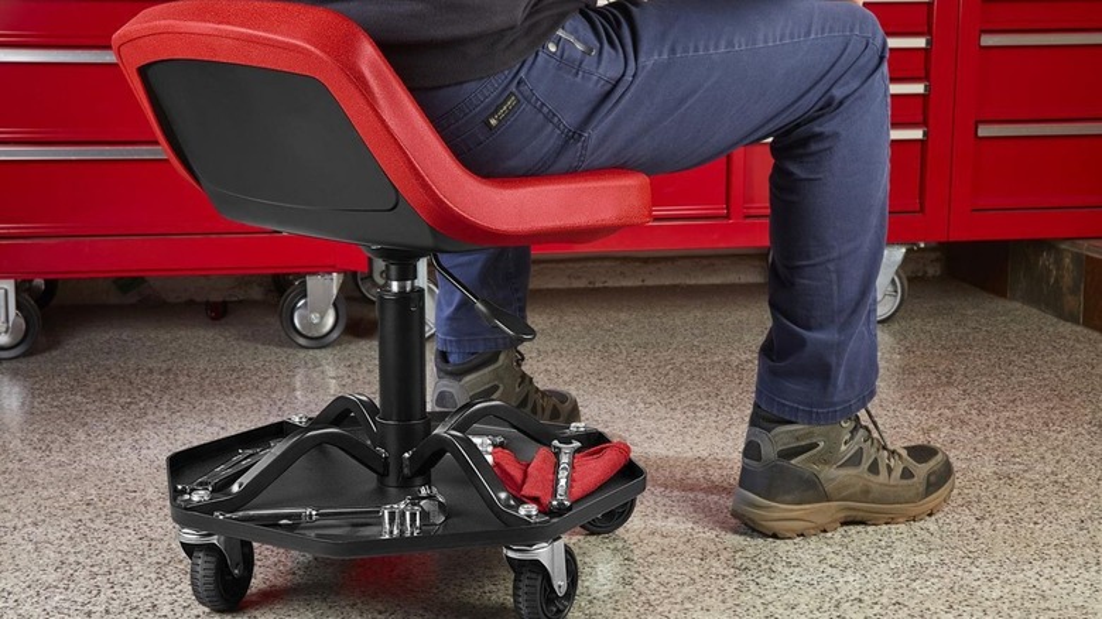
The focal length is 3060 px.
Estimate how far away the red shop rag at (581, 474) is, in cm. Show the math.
Opposite edges: (492, 466), (632, 460)
Actual span ≈ 16.3 cm
Span in pixels = sqrt((632 - 492)^2 + (466 - 460)^2) = 140 px
Depth = focal length * actual span / span in pixels = 3060 * 16.3 / 140 = 356.3 cm
